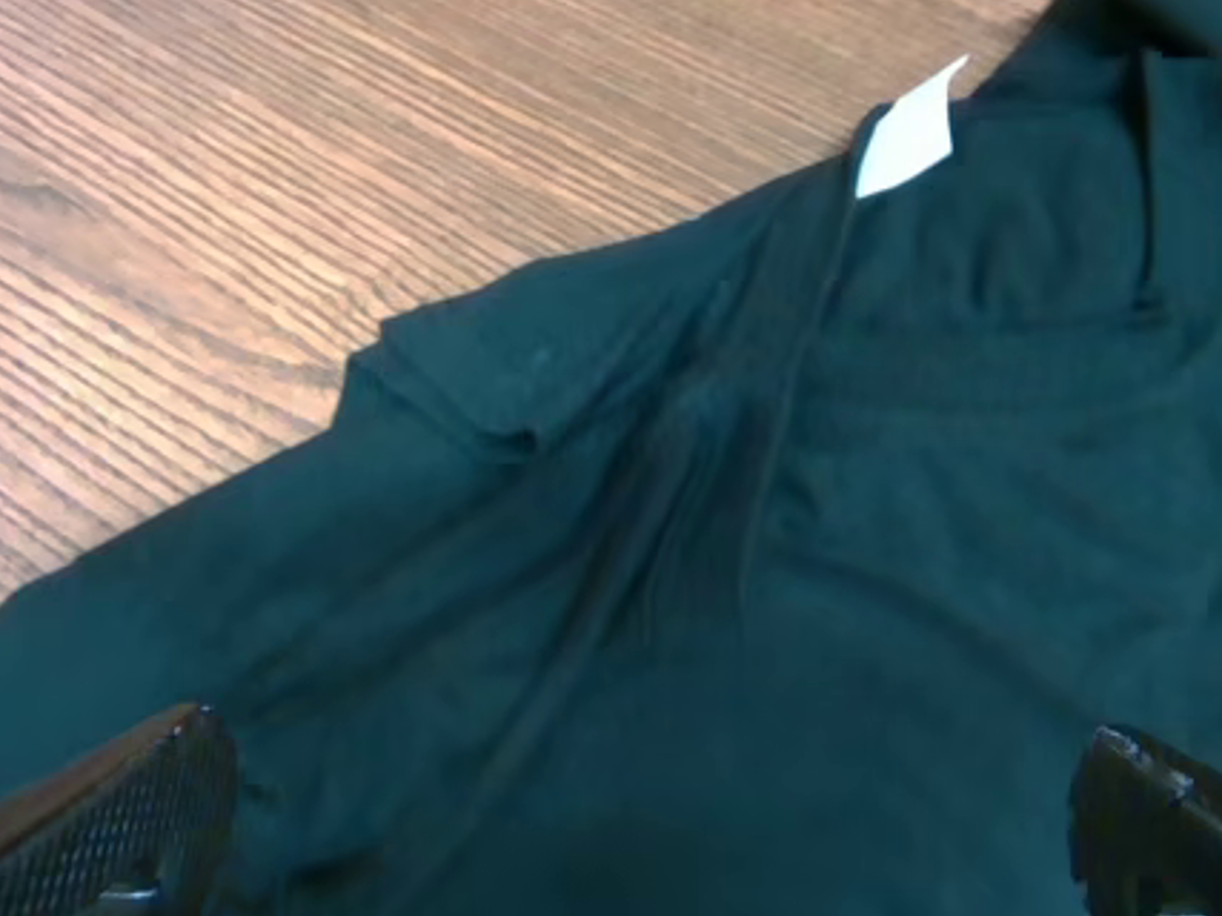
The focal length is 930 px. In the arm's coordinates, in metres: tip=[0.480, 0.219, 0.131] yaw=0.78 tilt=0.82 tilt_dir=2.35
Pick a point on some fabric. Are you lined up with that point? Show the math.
Fabric: at (845, 490)
Spot straight below the gripper: (656, 775)
Offset right in the image ≈ 0.041 m
Offset up in the image ≈ 0.060 m
Image right, in the arm's axes = (cos(yaw), sin(yaw)) = (cos(0.78), sin(0.78)) = (0.711, 0.703)
Image up, in the arm's axes = (-sin(yaw), cos(yaw)) = (-0.703, 0.711)
Move = offset right · image right + offset up · image up = 0.041 · (0.711, 0.703) + 0.060 · (-0.703, 0.711) = (-0.013, 0.071) m
Goal = tip + move = (0.480, 0.219) + (-0.013, 0.071) = (0.467, 0.290) m
Length of the move = √((-0.013)² + 0.071²) = 0.072 m
Lined up (within 0.02 m)? 0.072 ≥ 0.02, so no
